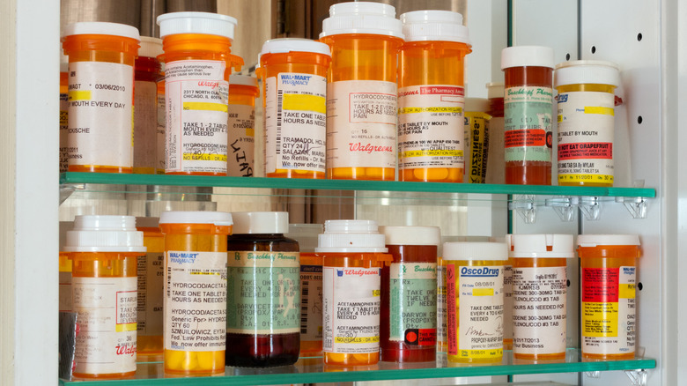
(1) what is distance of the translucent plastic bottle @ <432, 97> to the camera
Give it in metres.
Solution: That's 0.713 metres.
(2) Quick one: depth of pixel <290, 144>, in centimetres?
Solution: I'd estimate 68.2 centimetres.
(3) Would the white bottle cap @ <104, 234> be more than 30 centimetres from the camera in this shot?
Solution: Yes
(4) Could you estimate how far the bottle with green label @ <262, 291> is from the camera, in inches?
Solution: 26.6 inches from the camera.
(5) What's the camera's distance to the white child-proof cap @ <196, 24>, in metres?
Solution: Depth: 0.659 metres.
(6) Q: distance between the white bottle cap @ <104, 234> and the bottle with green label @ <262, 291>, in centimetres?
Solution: That's roughly 9.2 centimetres.
